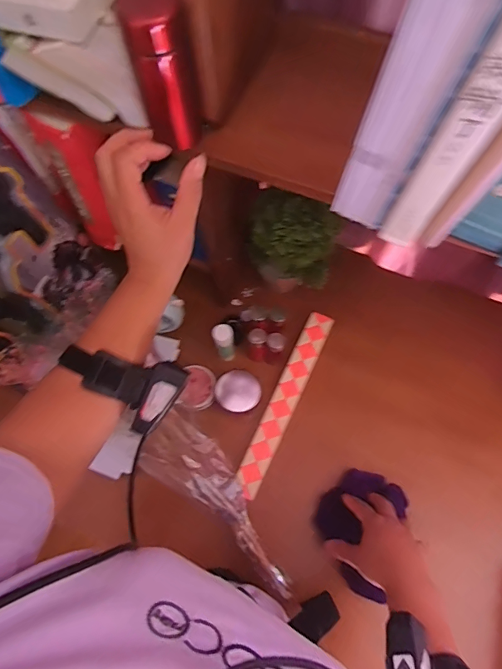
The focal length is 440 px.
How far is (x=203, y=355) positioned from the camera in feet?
2.233

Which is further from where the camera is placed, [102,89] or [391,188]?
[102,89]

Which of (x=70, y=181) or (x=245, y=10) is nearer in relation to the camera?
(x=245, y=10)

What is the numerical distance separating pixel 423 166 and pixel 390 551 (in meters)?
0.387

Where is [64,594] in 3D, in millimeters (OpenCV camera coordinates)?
(-104, 145, 243)

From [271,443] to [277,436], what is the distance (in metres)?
0.013

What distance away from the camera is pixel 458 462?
0.694 metres

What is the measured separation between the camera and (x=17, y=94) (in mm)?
435

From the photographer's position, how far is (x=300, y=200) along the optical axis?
50.8cm

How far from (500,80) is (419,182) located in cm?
8.5

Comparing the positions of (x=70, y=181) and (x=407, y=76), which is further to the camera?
(x=70, y=181)

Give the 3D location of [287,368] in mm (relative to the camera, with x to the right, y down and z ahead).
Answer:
(56, 53, 668)

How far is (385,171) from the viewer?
0.319m

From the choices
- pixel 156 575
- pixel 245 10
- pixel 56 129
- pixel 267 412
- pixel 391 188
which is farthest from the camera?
pixel 267 412

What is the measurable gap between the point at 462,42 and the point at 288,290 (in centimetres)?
51.5

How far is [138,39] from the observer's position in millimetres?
321

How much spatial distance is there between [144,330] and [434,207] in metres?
0.260

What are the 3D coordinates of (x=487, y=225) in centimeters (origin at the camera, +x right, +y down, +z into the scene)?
(18.4, -8.5, 33.9)

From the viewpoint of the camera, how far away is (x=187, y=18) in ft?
1.040

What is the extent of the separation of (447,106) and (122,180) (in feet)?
0.773

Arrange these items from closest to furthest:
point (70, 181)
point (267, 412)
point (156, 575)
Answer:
1. point (156, 575)
2. point (70, 181)
3. point (267, 412)

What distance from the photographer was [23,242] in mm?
540

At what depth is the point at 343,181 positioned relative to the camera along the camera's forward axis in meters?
0.349
